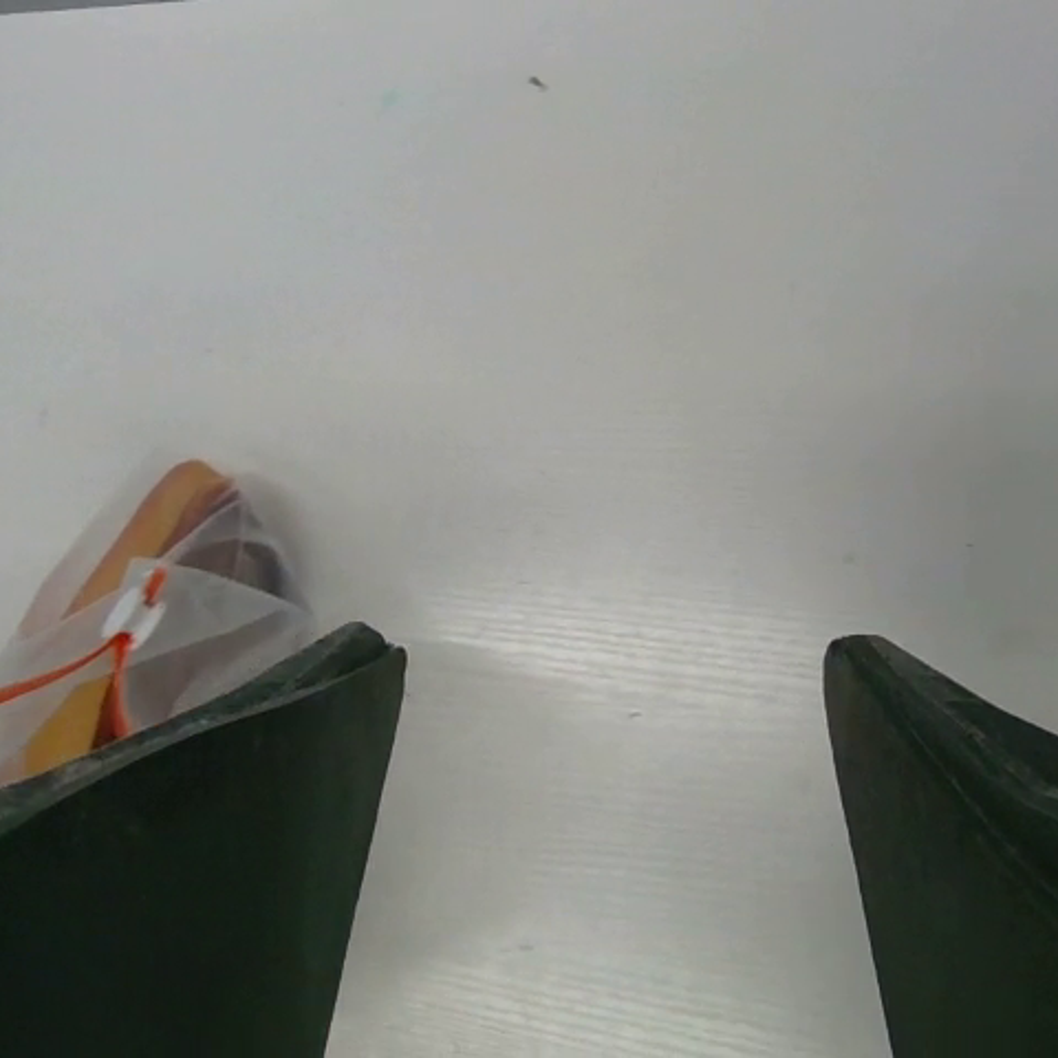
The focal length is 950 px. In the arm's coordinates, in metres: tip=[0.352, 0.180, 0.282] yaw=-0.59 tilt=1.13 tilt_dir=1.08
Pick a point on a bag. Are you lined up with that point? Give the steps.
Bag: pixel (148, 629)
Going straight down, the gripper lands at: (745, 717)
Error right in the picture ≈ -0.229 m
Error up in the picture ≈ 0.032 m
Picture right, in the arm's axes = (cos(yaw), sin(yaw)) = (cos(-0.59), sin(-0.59)) = (0.831, -0.556)
Picture up, in the arm's axes = (-sin(yaw), cos(yaw)) = (0.556, 0.831)
Move = error right · picture right + error up · picture up = -0.229 · (0.831, -0.556) + 0.032 · (0.556, 0.831) = (-0.173, 0.154) m
Target = tip + move = (0.352, 0.180) + (-0.173, 0.154) = (0.179, 0.334) m
Distance to move = √((-0.173)² + 0.154²) = 0.232 m
Lined up (within 0.02 m)? 0.232 ≥ 0.02, so no
